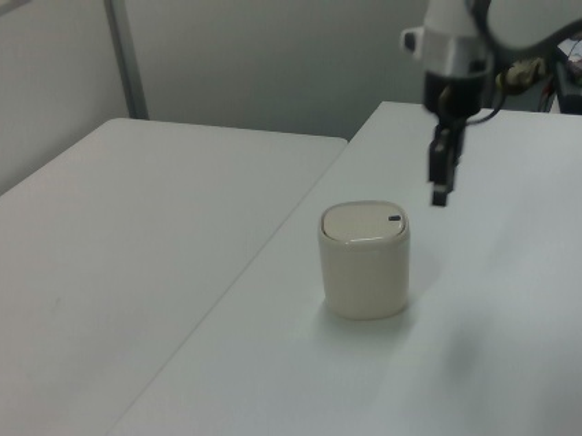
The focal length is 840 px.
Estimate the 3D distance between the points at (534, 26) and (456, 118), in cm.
19.8
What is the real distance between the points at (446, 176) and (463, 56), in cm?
14.8
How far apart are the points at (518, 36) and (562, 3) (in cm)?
5.1
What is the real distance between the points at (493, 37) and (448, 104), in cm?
15.7
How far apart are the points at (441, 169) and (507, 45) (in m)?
0.210
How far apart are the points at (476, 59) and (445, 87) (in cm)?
5.0
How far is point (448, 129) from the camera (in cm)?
103.8
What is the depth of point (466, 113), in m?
1.026
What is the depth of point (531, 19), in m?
0.838
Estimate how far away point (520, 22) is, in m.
0.842
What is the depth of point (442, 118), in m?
1.032
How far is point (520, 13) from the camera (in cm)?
83.7
